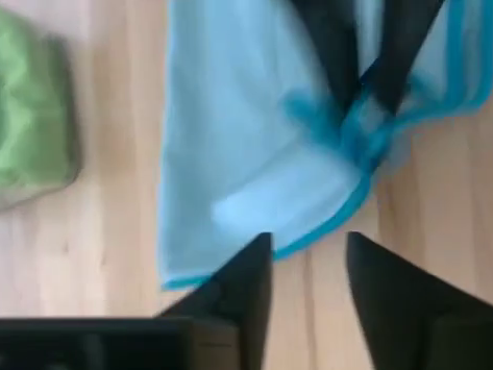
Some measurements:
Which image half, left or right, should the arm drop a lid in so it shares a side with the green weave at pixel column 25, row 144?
left
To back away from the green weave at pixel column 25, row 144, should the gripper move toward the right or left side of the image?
right
